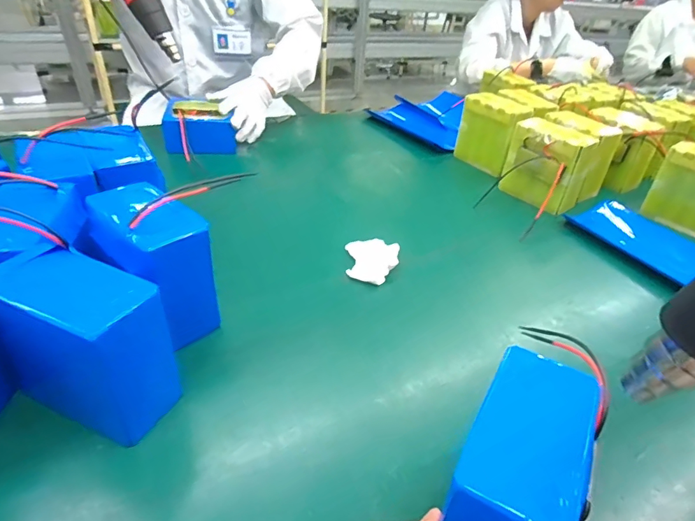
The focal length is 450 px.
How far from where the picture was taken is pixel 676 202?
2.734ft

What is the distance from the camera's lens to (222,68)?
116.2cm

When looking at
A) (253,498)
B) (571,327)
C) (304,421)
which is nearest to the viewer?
(253,498)

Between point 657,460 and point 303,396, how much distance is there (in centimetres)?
36.8

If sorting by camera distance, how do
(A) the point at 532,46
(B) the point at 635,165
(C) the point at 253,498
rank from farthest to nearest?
(A) the point at 532,46, (B) the point at 635,165, (C) the point at 253,498

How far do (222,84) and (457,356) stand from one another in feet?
3.19

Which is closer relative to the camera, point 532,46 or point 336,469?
point 336,469

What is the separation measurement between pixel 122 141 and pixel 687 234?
38.98 inches

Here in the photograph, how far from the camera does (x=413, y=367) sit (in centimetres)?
52.8

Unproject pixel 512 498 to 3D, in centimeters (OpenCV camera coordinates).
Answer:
(10.0, 14.4, 26.6)

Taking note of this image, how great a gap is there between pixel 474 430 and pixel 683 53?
2.52 m

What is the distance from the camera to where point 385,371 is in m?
0.53

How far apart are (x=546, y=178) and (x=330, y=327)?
1.713 ft

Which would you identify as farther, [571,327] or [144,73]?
[144,73]

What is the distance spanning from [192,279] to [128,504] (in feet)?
0.71

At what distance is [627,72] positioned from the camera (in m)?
2.12

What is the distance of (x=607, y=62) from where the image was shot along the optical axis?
1.39 metres

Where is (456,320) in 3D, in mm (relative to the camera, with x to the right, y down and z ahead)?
(148, 81, 599)

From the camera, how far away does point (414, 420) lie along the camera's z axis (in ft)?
1.54

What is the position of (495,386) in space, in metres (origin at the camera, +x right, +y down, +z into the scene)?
(0.110, 0.094, 0.329)

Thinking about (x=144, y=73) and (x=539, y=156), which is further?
(x=144, y=73)

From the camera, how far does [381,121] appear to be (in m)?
1.20

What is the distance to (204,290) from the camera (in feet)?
1.72
